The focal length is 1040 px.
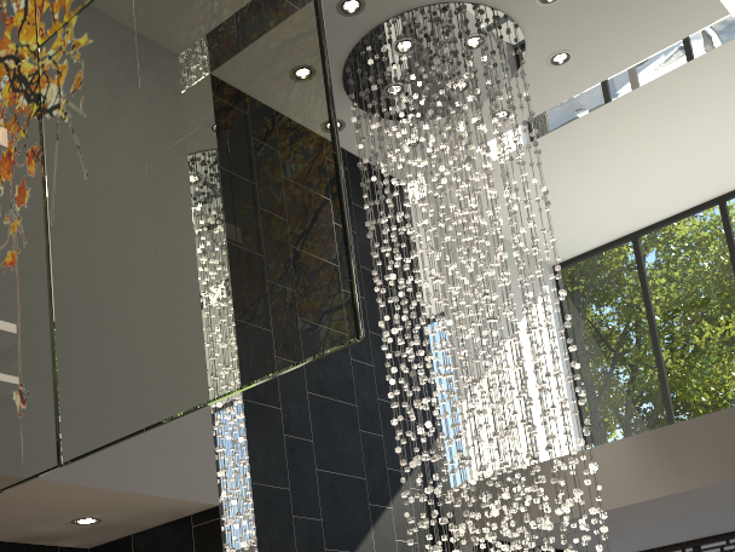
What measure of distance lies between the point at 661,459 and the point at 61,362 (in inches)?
273

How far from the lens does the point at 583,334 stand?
1091 centimetres

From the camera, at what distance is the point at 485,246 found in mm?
6806

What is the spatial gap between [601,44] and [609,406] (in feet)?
12.7

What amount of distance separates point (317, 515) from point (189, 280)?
5.93m

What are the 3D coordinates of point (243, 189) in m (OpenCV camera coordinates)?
(-0.13, -0.08, 1.09)

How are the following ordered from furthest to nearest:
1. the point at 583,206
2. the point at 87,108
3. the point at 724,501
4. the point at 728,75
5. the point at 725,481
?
the point at 583,206 > the point at 728,75 > the point at 724,501 > the point at 725,481 > the point at 87,108

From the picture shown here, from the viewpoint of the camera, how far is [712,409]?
32.3 feet

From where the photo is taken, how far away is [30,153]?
4.49 feet

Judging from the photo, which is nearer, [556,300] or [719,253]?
[556,300]

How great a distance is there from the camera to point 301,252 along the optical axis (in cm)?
102

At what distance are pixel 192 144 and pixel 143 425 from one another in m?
0.31

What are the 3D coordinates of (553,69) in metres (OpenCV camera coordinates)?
(1.35, -1.45, 8.24)

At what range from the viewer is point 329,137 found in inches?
40.7

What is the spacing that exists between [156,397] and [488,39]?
22.9ft

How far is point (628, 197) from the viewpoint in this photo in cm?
1021

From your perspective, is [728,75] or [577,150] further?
[577,150]

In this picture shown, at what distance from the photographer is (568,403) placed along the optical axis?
34.6 feet

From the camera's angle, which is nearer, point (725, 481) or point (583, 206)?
point (725, 481)

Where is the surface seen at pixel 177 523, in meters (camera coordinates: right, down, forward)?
(-1.19, 1.52, 6.32)

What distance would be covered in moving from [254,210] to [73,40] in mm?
444

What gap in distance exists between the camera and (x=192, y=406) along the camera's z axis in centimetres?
106

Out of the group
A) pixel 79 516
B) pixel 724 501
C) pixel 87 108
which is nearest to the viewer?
pixel 87 108
